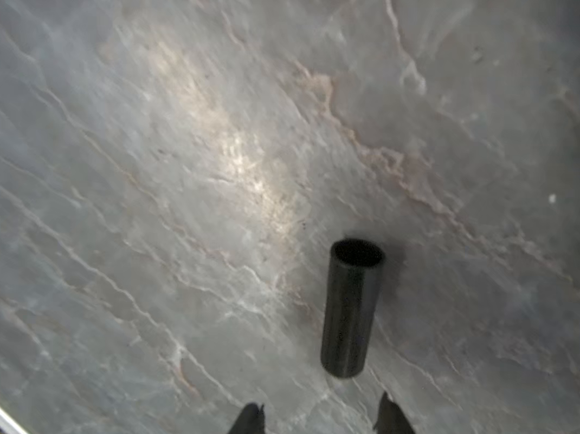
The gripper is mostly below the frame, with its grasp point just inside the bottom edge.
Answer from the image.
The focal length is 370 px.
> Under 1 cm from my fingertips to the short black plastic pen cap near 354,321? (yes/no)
No.
